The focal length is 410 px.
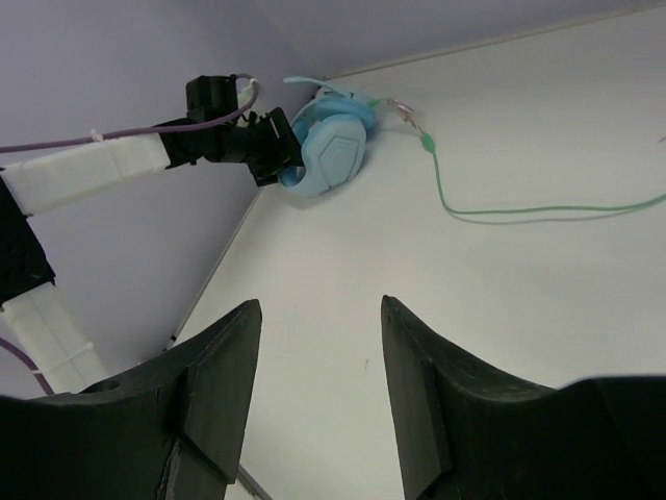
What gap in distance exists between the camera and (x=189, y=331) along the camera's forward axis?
75.5cm

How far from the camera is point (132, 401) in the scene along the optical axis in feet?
0.196

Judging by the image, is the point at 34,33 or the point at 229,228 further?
the point at 229,228

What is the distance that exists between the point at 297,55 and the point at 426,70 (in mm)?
340

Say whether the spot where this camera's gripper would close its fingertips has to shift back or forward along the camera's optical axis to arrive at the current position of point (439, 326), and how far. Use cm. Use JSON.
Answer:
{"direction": "forward", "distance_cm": 29.8}

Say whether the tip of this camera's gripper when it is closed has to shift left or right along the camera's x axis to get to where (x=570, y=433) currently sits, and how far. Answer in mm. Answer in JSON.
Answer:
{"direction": "right", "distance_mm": 25}

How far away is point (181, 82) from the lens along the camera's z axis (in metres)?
0.764

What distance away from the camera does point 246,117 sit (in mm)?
602

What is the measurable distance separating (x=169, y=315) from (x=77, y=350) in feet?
1.269

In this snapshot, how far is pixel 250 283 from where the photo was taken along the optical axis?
27.89 inches

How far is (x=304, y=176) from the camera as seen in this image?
0.648 metres

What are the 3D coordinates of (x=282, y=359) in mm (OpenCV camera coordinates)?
(-73, 148, 571)

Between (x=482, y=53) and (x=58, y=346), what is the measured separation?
0.689 m

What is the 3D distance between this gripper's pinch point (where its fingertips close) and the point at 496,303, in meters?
0.320

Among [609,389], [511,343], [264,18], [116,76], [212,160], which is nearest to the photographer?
[609,389]

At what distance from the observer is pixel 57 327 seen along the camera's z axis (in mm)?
445

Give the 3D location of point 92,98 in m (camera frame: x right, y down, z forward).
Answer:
(-0.407, -0.259, 0.681)

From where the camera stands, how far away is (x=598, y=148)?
0.430 metres

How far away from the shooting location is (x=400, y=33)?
28.58 inches

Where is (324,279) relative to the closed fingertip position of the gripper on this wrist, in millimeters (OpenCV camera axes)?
(-11, 19, 449)

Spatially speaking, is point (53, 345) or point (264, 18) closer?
point (53, 345)

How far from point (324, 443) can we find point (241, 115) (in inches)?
17.63

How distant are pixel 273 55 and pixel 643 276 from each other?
783mm

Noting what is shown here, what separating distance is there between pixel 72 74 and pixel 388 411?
0.702 metres

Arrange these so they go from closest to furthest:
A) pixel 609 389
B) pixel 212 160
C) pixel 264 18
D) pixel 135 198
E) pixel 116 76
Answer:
pixel 609 389 → pixel 212 160 → pixel 116 76 → pixel 135 198 → pixel 264 18

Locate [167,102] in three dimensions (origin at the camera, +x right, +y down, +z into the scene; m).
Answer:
(-0.311, -0.278, 0.755)

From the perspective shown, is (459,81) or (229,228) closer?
(459,81)
